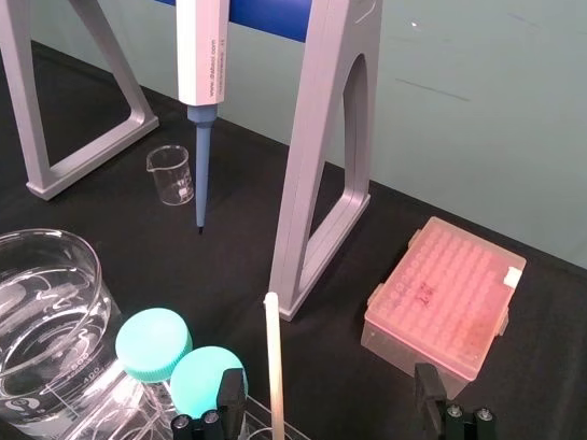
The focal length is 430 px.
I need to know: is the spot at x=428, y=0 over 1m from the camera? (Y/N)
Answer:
N
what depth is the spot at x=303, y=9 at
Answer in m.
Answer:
around 0.235m
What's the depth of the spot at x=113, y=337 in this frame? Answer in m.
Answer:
around 0.251m
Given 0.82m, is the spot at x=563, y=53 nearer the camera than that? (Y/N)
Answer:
Y
